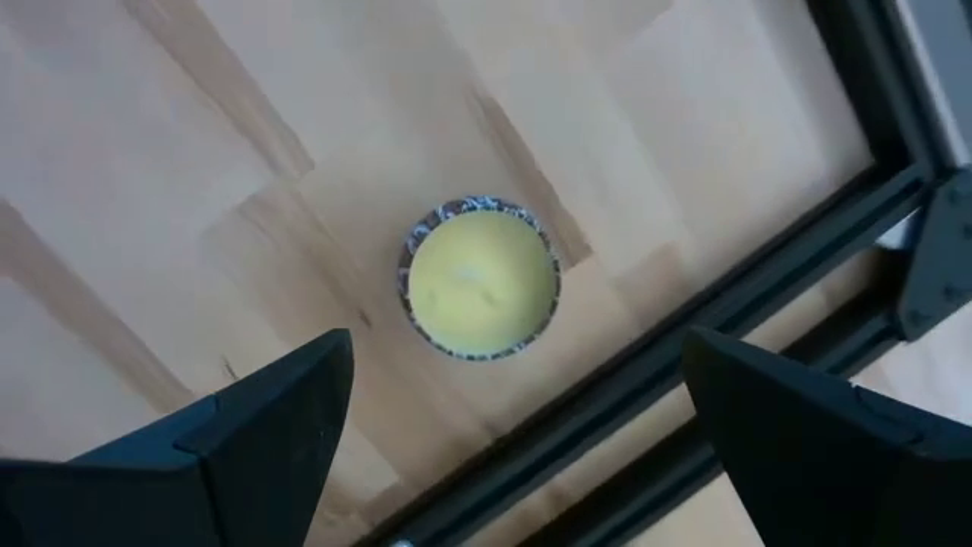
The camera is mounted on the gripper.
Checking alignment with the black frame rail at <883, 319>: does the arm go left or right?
Right

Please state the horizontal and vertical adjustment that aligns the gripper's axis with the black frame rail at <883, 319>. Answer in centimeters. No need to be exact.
Right 18 cm / down 5 cm

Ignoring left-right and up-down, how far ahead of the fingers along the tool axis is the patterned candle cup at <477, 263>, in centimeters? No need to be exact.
8 cm

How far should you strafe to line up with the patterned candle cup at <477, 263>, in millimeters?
Left 13 mm

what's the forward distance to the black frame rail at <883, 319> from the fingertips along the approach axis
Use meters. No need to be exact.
0.11 m

